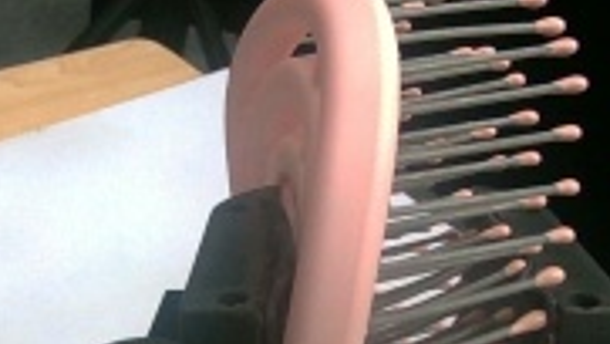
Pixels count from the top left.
Prompt: Can you tell if pixel 96,241 is closer to the camera than pixel 116,69?
Response: yes

Prompt: Give me the depth of pixel 38,129. Answer in centimetres.
Response: 51.7

Prompt: Which lies at the greater depth: pixel 325,298 or pixel 8,79?
Response: pixel 8,79

Prompt: How far from the camera would you say pixel 69,227 is (centimetres)?
Response: 45.1

Prompt: depth from camera for pixel 247,315
Answer in centimetres.
Response: 7.7

